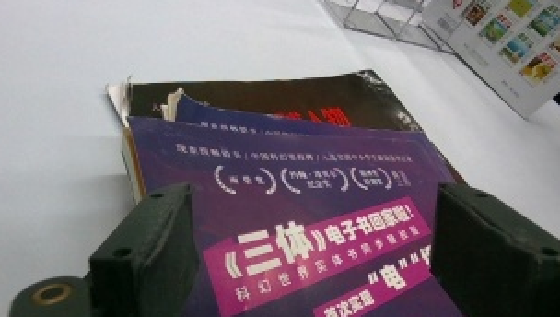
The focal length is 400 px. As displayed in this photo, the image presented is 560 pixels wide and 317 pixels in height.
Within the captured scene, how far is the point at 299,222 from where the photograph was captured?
0.552 feet

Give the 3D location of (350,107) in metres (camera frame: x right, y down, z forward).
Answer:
(0.050, -0.035, 0.284)

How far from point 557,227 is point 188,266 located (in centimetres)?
34.7

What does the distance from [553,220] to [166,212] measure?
1.186 feet

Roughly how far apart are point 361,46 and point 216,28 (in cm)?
16.0

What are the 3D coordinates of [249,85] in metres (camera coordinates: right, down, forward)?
(-0.019, -0.045, 0.250)

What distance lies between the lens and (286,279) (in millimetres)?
146

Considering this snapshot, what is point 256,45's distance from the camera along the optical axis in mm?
298

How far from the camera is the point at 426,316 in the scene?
168 mm

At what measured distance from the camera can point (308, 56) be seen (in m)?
0.323

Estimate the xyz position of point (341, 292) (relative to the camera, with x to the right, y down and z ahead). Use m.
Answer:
(0.024, 0.053, 0.155)

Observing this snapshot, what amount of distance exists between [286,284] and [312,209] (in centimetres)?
4.2

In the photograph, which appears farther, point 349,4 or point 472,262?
point 349,4

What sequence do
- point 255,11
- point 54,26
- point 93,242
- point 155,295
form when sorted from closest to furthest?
point 155,295 → point 93,242 → point 54,26 → point 255,11

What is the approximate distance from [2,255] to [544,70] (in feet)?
1.715

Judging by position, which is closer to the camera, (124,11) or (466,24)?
(124,11)

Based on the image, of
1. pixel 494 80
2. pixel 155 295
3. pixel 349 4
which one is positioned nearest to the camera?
pixel 155 295

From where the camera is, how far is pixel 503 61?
47.8 cm

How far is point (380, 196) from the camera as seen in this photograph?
0.207 metres

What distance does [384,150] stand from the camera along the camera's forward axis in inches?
9.38

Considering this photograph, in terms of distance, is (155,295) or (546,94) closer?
(155,295)

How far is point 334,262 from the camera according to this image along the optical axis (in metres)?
0.163

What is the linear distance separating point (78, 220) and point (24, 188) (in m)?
0.023
